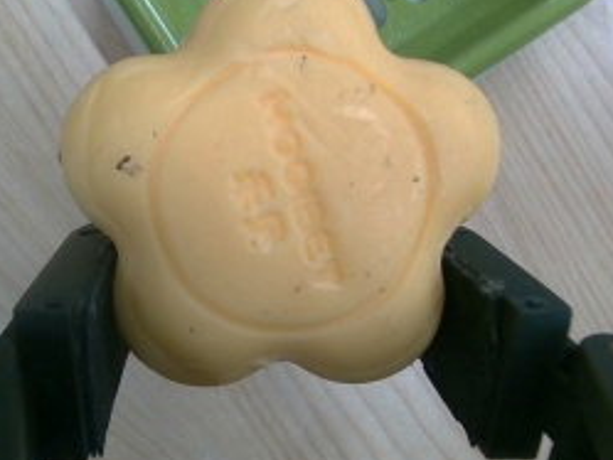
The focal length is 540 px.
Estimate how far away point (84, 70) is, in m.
0.156
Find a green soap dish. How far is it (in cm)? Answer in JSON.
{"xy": [466, 1], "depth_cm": 14.9}
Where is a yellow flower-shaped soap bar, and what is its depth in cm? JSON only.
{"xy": [279, 153], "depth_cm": 6.4}
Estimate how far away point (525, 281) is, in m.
0.075
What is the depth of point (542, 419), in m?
0.072
